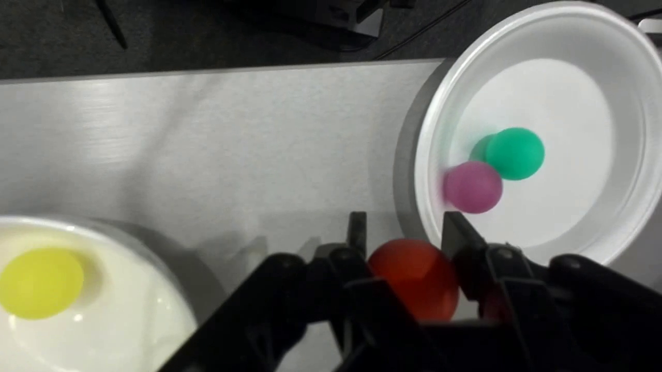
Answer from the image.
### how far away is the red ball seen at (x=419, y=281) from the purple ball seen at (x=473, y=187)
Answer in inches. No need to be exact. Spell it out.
six inches

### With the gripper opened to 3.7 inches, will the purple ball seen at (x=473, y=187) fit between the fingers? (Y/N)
Y

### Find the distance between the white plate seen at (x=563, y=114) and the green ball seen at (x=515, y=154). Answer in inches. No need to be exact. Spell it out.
three inches

